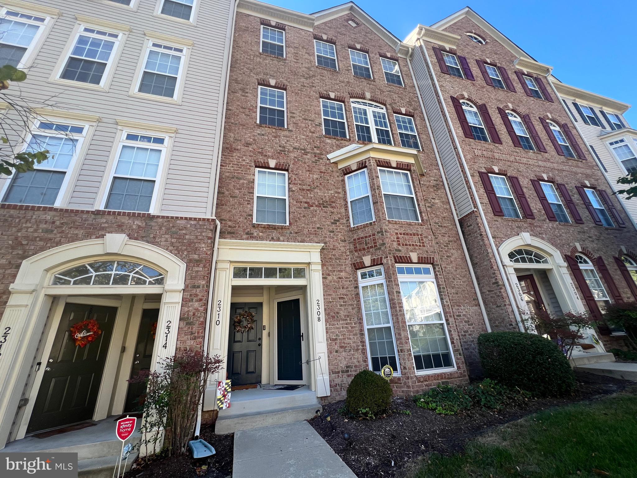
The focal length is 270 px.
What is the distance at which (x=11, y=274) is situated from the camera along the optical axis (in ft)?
15.5

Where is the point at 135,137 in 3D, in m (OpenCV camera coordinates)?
(-4.48, -2.50, 6.58)

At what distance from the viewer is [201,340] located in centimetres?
518

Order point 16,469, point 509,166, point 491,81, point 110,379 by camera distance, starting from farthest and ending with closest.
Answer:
point 491,81
point 509,166
point 110,379
point 16,469

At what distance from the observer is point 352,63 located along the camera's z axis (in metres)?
11.4

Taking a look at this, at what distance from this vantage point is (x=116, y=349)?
615 cm

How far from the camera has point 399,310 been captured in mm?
6402

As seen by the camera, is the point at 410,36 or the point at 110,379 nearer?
the point at 110,379

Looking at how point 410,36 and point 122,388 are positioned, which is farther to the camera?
point 410,36

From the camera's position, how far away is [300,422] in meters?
5.24

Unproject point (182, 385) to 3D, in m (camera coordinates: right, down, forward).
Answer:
(-2.30, 2.47, 4.52)

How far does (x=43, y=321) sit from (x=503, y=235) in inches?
465

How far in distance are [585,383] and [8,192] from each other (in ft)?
42.9

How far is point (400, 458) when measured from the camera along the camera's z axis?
3768mm

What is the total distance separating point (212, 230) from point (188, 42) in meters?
6.46

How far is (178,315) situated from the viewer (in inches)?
203

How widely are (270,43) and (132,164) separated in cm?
757

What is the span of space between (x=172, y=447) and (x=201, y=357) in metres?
1.32

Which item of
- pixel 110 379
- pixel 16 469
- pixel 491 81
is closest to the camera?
pixel 16 469

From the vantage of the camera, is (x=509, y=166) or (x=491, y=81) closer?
(x=509, y=166)

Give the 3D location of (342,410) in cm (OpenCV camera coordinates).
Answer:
(46, 333, 520)

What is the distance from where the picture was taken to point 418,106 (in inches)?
446

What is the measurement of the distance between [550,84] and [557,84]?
1297mm
